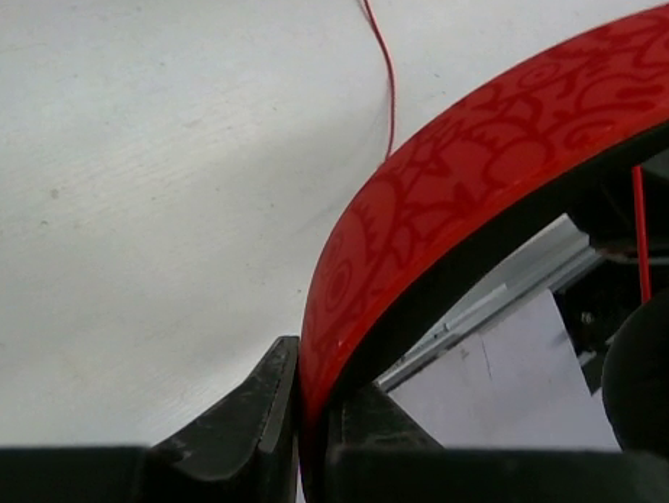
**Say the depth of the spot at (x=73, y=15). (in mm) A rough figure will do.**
378

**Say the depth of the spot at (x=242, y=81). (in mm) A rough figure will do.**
421

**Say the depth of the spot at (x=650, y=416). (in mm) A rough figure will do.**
152

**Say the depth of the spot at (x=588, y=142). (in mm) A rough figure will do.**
78

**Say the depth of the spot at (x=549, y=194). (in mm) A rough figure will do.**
84

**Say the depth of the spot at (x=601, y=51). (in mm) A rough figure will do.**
89

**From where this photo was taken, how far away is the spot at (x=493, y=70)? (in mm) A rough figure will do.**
515

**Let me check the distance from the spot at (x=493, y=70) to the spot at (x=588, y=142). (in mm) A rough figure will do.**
473

